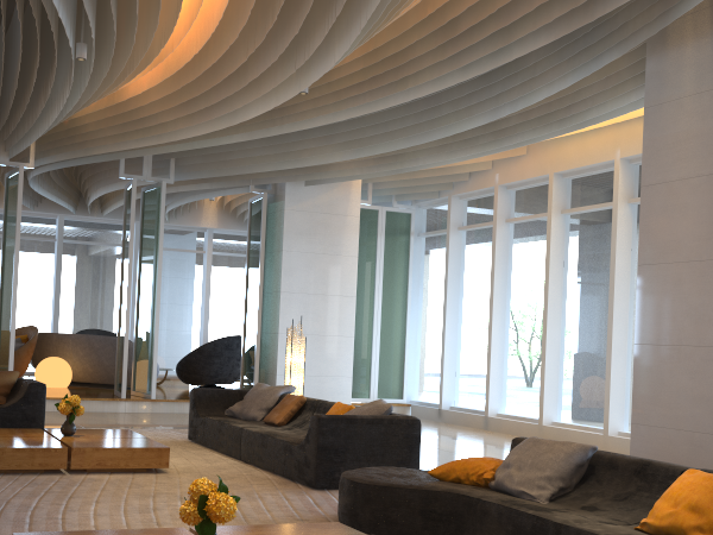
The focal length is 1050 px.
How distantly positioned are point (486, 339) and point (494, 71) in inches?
235

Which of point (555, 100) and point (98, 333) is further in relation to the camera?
point (98, 333)

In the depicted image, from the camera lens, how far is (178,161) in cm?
1581

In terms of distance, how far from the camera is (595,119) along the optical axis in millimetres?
10812

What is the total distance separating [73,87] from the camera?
463 inches

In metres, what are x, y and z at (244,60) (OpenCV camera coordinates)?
(-1.05, -1.94, 10.06)

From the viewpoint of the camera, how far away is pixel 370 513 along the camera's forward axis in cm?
621

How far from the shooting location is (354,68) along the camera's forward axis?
10.5m

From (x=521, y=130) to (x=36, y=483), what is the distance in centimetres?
658

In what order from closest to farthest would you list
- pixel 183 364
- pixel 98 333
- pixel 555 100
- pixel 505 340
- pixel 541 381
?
pixel 555 100 < pixel 541 381 < pixel 505 340 < pixel 183 364 < pixel 98 333

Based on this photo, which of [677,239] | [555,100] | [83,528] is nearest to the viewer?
[83,528]

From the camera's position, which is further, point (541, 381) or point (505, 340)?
point (505, 340)

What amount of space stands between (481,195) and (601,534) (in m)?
11.3

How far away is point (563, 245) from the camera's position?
13847 mm

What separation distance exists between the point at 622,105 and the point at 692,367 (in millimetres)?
3234

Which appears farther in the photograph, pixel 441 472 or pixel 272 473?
pixel 272 473

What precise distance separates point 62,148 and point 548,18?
880 cm

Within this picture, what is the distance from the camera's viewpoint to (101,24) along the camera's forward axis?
436 inches

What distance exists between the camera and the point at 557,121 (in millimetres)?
11180

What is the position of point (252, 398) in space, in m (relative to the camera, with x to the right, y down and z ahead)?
(-1.09, 1.38, 10.99)

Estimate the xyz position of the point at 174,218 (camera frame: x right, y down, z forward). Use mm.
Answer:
(-3879, -1039, 22631)

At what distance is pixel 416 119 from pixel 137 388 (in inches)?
264

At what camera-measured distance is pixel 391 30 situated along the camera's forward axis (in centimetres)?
966
